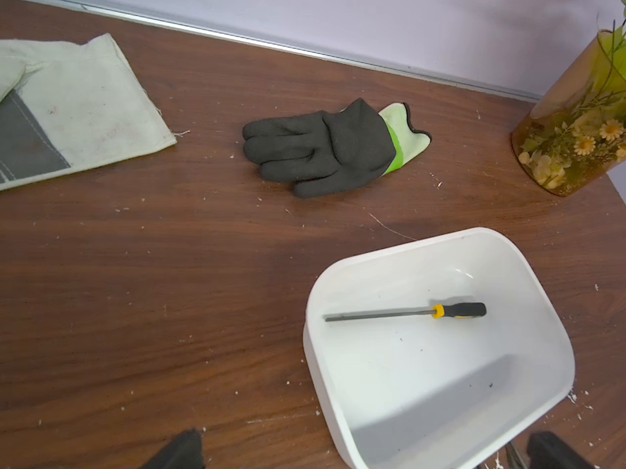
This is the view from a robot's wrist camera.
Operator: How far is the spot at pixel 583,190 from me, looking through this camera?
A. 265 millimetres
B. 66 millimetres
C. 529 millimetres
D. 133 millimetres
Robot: C.
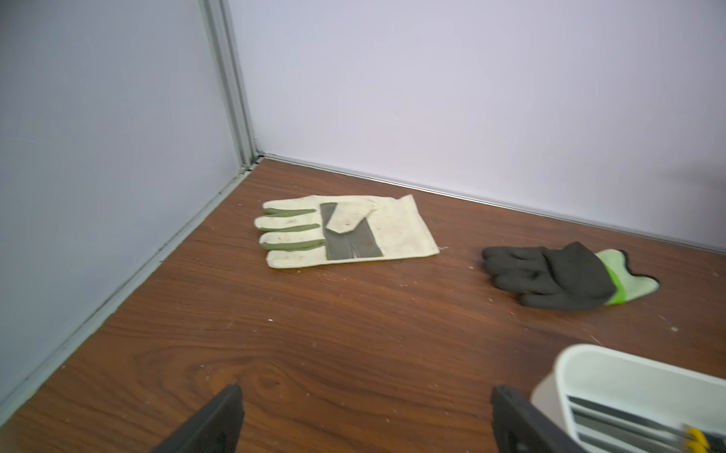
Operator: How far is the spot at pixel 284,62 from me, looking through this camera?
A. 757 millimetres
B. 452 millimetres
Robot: B.
